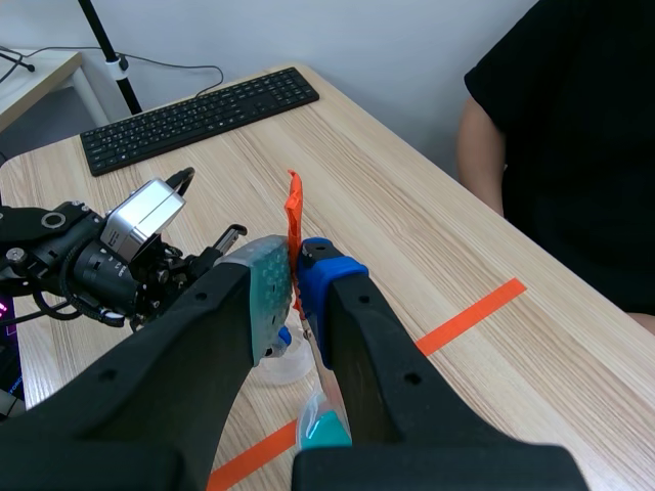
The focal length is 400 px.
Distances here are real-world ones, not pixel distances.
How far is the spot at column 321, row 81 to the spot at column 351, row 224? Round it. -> Looks like 39 cm.
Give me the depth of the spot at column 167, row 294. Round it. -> The camera is 29 cm from the spot at column 167, row 294.
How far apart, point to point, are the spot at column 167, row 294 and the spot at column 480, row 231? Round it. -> ~41 cm
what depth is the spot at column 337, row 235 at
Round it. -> Depth: 55 cm.
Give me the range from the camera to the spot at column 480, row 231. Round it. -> It's roughly 54 cm from the lens.
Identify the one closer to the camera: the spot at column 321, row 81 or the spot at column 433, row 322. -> The spot at column 433, row 322, I think.
